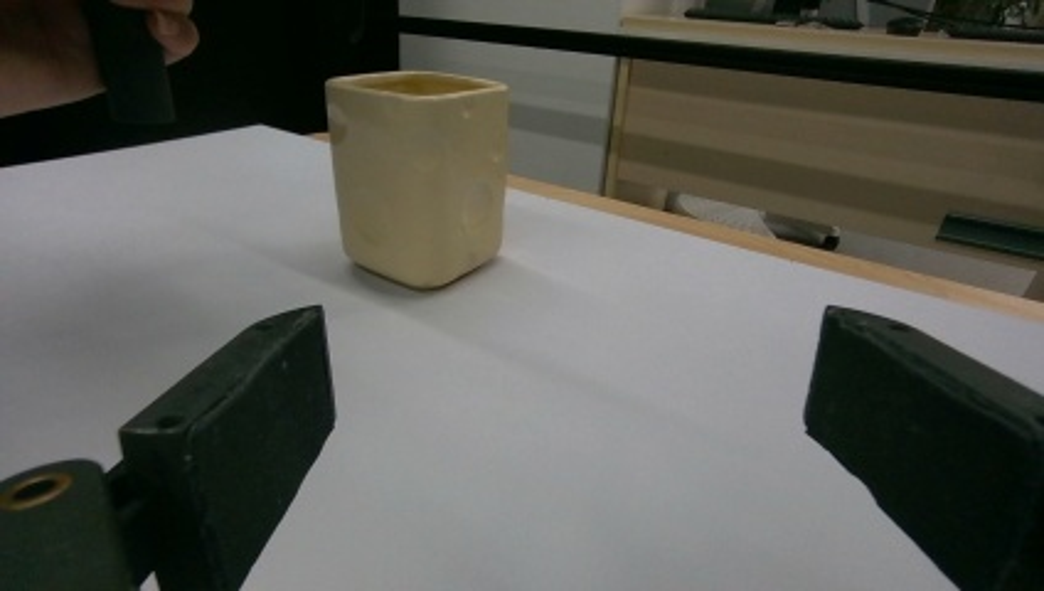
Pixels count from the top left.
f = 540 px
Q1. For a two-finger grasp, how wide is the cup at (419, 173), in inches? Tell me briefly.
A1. The cup at (419, 173) is roughly 3.9 in across.

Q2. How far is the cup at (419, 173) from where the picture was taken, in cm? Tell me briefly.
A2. The z-distance from the camera to the cup at (419, 173) is 27.3 cm.

